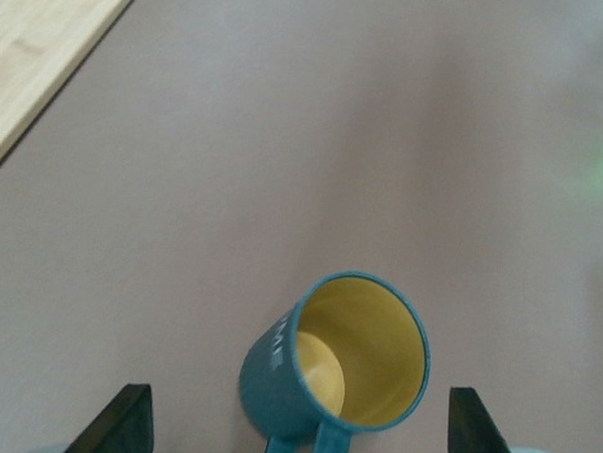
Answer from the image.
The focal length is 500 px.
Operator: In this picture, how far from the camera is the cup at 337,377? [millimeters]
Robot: 341 mm
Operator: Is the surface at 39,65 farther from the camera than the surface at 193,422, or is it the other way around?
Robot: the surface at 39,65
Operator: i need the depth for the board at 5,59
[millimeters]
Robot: 341 mm
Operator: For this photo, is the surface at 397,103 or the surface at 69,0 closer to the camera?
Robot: the surface at 69,0
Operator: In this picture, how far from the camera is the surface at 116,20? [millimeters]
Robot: 417 mm
